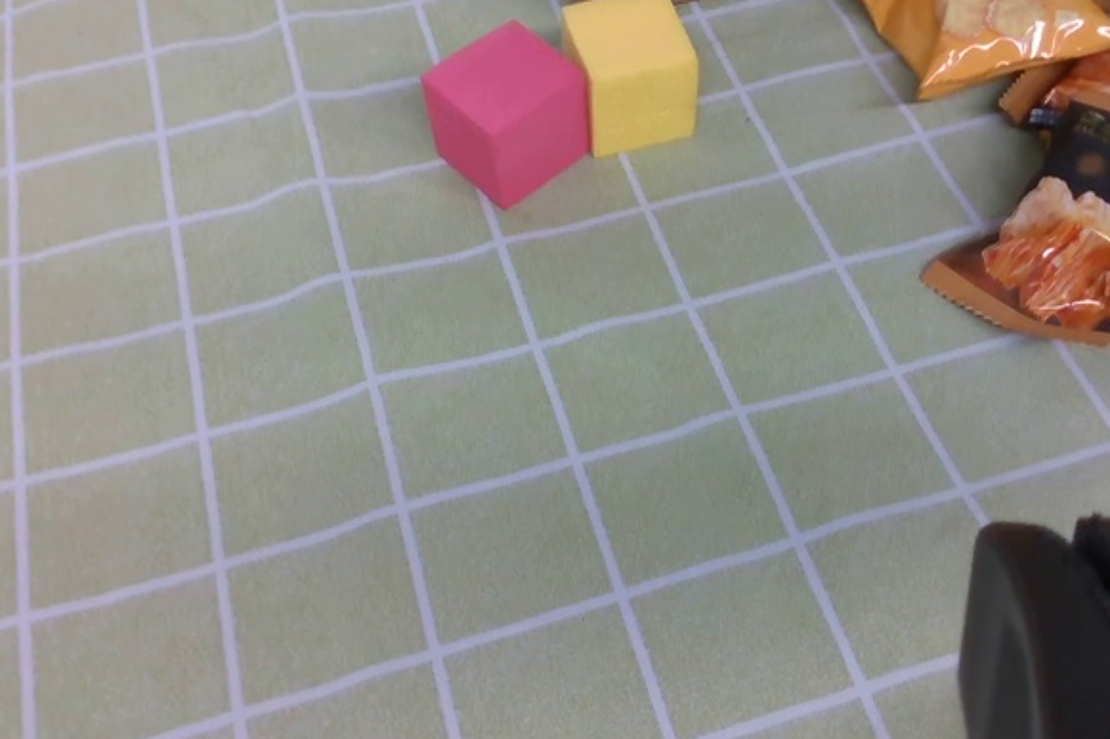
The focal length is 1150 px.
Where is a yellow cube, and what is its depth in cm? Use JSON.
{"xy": [631, 42], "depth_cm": 37.2}
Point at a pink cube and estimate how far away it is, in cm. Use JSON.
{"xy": [507, 98], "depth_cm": 35.8}
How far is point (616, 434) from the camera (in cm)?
33.0
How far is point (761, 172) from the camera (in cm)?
38.9
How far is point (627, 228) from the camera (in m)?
0.376
